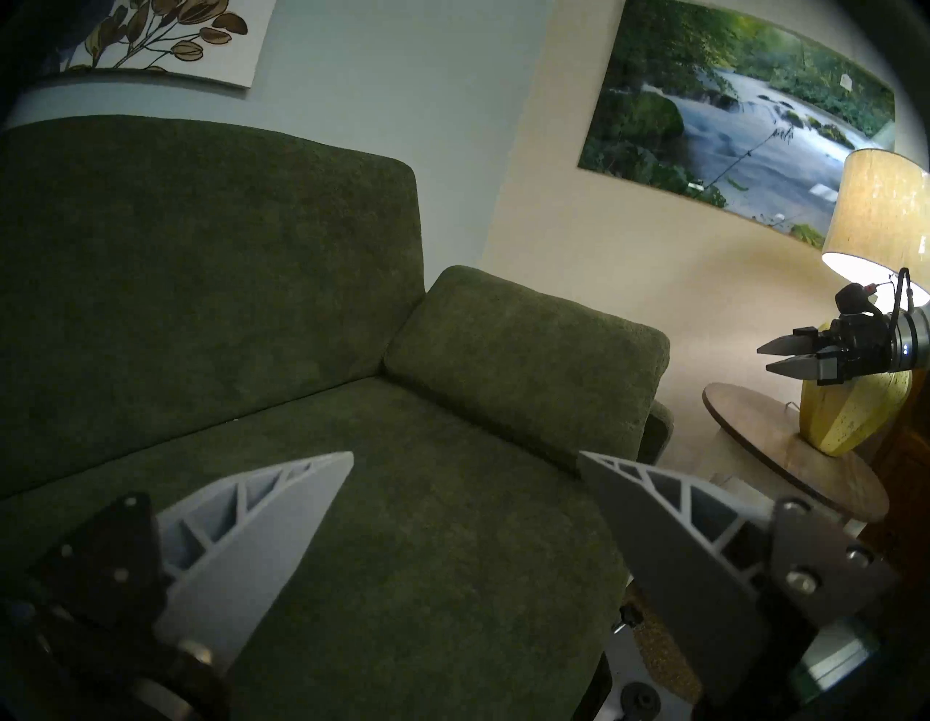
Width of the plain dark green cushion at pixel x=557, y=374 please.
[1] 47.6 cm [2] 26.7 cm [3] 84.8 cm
[2]
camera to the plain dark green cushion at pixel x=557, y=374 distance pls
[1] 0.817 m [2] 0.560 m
[2]
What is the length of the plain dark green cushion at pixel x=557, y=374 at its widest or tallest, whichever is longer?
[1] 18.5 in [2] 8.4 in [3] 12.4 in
[1]
